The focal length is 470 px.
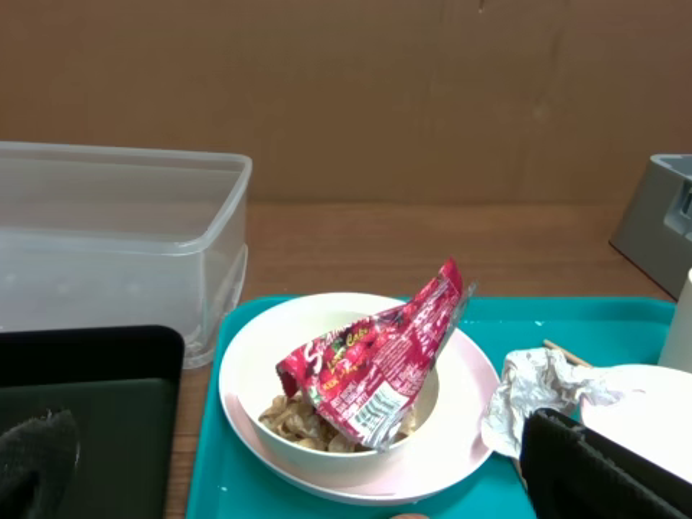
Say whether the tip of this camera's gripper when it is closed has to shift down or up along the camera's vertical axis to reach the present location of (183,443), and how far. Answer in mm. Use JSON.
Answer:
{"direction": "down", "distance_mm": 79}

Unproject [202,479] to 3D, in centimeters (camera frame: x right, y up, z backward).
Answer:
(-7.8, -11.9, -24.5)

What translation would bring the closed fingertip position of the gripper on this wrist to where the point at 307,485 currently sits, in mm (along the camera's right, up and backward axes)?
(-10, -80, -139)

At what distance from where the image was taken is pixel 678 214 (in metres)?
0.471

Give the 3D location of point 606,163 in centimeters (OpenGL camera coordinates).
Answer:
(34.6, 12.8, -65.8)

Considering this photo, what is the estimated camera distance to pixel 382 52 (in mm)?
545

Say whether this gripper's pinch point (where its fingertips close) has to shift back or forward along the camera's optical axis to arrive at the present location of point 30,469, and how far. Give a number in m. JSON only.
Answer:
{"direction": "back", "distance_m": 0.020}

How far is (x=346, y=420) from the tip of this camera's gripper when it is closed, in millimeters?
149

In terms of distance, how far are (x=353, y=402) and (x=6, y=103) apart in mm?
555

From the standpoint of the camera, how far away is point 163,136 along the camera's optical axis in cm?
56.0

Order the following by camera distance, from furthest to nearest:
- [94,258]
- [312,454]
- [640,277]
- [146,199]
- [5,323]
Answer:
1. [640,277]
2. [146,199]
3. [5,323]
4. [94,258]
5. [312,454]

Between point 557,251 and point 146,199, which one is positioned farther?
point 557,251

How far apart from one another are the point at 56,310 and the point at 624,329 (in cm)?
45.6

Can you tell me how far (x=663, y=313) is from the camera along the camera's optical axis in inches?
16.95

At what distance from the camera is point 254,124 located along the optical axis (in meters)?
0.566

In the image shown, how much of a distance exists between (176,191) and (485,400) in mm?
333

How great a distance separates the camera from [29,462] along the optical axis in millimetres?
74

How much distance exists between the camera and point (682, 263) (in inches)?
18.18

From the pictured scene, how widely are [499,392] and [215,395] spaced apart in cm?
17.4

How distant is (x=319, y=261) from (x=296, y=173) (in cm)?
16.9

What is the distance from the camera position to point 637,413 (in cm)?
29.1

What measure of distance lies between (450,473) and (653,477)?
21.7 centimetres

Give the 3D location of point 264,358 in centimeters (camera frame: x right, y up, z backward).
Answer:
(-5.9, -7.0, -33.0)

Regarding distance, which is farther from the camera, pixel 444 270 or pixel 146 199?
pixel 146 199

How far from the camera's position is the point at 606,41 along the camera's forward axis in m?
0.577

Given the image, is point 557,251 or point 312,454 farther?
point 557,251

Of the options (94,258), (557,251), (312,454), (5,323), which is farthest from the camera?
(557,251)
